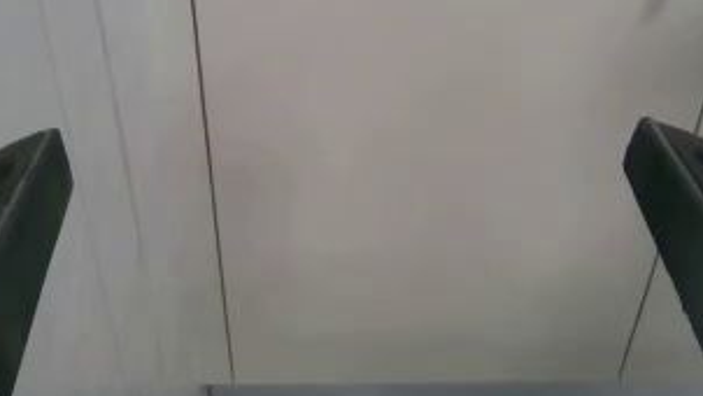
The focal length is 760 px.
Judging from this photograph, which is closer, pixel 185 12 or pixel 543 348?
pixel 185 12

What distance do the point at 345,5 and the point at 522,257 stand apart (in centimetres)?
30.4

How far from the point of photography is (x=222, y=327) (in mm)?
747

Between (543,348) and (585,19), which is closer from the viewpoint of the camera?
(585,19)

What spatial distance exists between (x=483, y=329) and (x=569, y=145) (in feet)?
0.742

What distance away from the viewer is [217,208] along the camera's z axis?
0.659 meters

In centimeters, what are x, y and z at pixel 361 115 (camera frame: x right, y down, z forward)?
(0.7, -6.7, 61.5)

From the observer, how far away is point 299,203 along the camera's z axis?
661 mm

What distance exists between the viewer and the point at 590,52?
599 millimetres

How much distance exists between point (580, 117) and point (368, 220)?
198 mm

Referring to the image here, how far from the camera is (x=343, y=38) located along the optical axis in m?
0.574

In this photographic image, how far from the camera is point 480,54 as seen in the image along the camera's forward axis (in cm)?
59.1

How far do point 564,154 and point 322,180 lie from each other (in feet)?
0.676

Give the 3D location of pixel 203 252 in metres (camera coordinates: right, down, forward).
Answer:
(-0.136, 0.050, 0.686)

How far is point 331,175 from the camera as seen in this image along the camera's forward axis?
0.647m

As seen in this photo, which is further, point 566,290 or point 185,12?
point 566,290

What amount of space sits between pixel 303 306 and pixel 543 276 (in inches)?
9.12

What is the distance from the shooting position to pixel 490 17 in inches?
22.58

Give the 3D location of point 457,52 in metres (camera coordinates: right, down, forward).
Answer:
(0.080, -0.112, 0.588)

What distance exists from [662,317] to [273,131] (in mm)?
451

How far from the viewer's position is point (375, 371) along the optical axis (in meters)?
0.806
